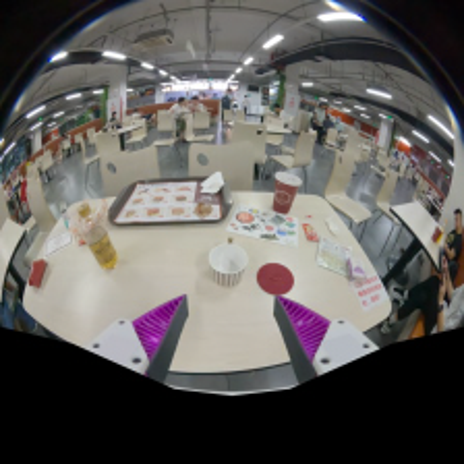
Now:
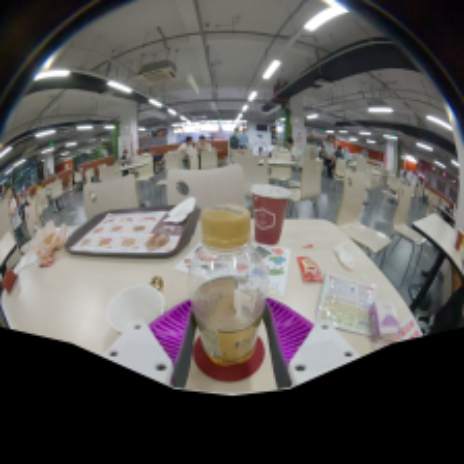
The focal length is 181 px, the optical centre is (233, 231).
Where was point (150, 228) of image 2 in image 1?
[191, 198]
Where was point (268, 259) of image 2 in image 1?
[285, 224]
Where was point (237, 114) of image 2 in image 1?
[228, 75]
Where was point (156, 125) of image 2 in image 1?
[144, 85]
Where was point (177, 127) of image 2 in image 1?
[166, 86]
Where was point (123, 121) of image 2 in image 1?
[112, 84]
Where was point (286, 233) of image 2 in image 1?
[295, 206]
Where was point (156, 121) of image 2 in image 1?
[145, 81]
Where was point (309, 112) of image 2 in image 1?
[304, 80]
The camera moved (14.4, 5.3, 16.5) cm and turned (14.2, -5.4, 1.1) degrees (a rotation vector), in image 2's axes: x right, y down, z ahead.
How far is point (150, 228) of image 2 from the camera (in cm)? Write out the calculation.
Same point in image 1: (191, 198)
Lens distortion: too large to triangulate
Estimated depth ≈ 47.3 cm
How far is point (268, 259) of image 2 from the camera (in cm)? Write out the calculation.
Same point in image 1: (285, 224)
Lens distortion: small
With the camera's turn undone = (285, 224) rotated by (-14.2, 5.4, -1.1) degrees = (306, 269)
Disparity in x = 306 − 268 = 38 px
Pixels from centre = 306 − 233 = 73 px
Depth = (focal length × move right − pixels from centre × move ahead) ÷ disparity = (181 × 14.4 − 73 × 16.5) ÷ 38 = (2606.4 − 1204.5) ÷ 38 = 1401.9 ÷ 38 = 36.9 cm
